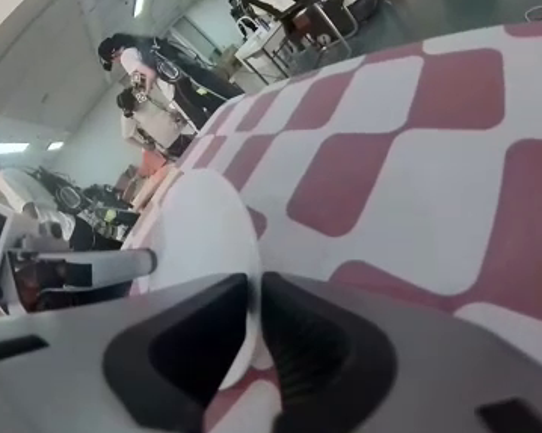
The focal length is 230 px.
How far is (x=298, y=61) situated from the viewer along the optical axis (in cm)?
227.1

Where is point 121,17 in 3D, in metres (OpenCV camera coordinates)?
(-2.676, -3.403, 2.541)

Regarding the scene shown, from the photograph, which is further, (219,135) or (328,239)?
(219,135)

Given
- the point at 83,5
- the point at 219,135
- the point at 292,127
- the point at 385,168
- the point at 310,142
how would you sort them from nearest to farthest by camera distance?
the point at 385,168 < the point at 310,142 < the point at 292,127 < the point at 219,135 < the point at 83,5

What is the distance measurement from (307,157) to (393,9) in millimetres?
2447

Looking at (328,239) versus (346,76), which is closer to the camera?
(328,239)

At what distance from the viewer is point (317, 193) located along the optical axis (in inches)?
6.73

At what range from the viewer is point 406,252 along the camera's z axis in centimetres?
11.2

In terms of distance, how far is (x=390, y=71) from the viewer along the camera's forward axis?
0.551 feet

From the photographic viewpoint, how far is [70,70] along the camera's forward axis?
99.96 inches

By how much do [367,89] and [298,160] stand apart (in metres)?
0.093

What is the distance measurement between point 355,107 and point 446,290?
15.8 centimetres

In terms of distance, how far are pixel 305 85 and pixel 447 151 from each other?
0.206 meters

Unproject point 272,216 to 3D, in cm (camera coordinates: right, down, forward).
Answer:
(0.1, 0.0, 19.3)

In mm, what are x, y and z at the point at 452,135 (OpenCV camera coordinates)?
(112, -43, 114)

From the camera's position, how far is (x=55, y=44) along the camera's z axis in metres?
1.727

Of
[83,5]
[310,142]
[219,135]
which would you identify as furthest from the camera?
[83,5]

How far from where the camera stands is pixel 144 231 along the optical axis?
0.406m

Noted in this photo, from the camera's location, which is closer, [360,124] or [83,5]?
[360,124]

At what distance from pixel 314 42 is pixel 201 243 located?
104.34 inches

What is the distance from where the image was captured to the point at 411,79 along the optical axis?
14.9cm

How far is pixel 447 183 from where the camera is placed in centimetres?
10.8

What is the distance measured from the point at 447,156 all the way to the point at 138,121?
8.287ft
